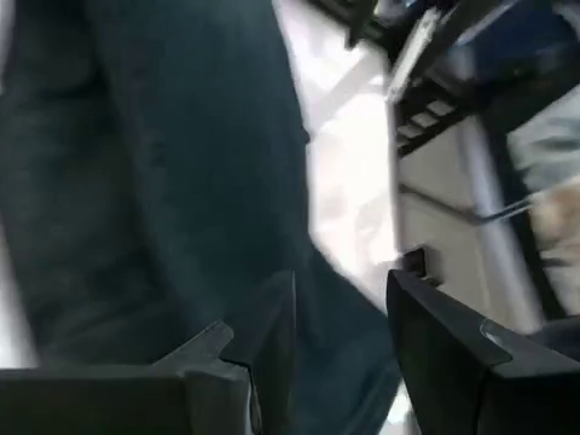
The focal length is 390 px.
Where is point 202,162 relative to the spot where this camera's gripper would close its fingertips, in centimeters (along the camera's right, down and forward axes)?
(-8.2, -6.3, 20.0)

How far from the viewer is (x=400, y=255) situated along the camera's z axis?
1.688 feet

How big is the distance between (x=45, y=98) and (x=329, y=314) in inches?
10.86

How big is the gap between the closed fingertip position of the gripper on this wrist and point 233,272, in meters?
0.198

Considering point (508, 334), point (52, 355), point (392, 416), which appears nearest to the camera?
point (508, 334)

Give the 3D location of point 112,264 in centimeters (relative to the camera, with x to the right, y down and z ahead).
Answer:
(-12.6, 3.3, 28.3)

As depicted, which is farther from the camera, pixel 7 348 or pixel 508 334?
pixel 7 348

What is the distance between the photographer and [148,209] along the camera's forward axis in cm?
29.3

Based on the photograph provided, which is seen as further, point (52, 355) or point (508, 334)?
point (52, 355)

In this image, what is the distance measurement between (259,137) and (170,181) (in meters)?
0.081

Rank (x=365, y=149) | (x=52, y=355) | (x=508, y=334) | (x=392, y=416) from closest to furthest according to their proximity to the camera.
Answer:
1. (x=508, y=334)
2. (x=52, y=355)
3. (x=392, y=416)
4. (x=365, y=149)

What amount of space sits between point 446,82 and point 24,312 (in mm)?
731

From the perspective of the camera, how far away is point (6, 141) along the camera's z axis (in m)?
0.293

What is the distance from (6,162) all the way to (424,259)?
0.413 meters

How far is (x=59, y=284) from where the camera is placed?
269mm

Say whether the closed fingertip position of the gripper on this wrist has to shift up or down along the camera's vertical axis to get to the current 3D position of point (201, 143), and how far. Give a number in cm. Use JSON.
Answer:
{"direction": "up", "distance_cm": 7.9}

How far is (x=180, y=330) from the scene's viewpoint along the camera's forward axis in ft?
0.933

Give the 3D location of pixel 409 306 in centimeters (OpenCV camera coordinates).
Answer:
(2.6, 2.0, 8.6)

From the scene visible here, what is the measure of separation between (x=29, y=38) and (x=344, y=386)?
370 mm

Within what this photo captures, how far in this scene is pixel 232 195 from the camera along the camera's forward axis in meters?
0.312

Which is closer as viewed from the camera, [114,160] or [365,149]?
[114,160]

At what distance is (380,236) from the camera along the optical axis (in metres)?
0.507

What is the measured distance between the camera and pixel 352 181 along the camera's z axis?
0.519 meters

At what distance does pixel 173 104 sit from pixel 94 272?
0.138m

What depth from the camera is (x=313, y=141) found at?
1.653ft

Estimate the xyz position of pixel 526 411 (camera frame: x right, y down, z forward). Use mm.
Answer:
(30, 25, 48)

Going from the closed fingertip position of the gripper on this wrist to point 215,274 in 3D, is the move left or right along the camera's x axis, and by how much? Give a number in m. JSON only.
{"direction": "left", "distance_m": 0.069}
